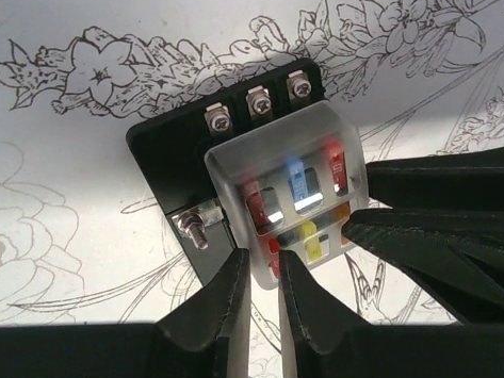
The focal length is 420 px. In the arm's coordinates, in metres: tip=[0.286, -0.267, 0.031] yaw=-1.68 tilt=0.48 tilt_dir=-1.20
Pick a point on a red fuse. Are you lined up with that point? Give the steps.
Red fuse: at (335, 152)
Going straight down, the gripper lands at: (229, 219)
Gap right in the image ~ 0.032 m
Gap up in the image ~ 0.034 m
Image right, in the arm's axes = (cos(yaw), sin(yaw)) = (cos(-1.68), sin(-1.68)) = (-0.109, -0.994)
Image up, in the arm's axes = (-sin(yaw), cos(yaw)) = (0.994, -0.109)
Move = gap right * image right + gap up * image up = 0.032 * (-0.109, -0.994) + 0.034 * (0.994, -0.109) = (0.030, -0.036) m
New position = tip + move = (0.286, -0.267) + (0.030, -0.036) = (0.316, -0.303) m
Distance to move = sqrt(0.030**2 + (-0.036)**2) = 0.047 m
Lined up (within 0.02 m)? 0.047 >= 0.02, so no
